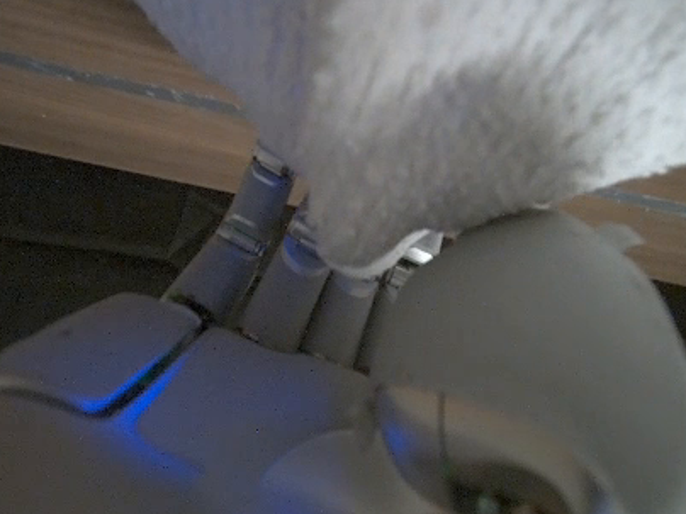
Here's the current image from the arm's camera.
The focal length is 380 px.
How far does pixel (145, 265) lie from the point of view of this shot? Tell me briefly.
470 mm.

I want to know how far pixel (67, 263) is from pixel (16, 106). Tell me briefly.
Roughly 232 mm in a straight line.

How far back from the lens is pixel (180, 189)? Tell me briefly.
Estimated at 478 mm.

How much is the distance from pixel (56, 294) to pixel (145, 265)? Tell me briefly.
It's about 107 mm.

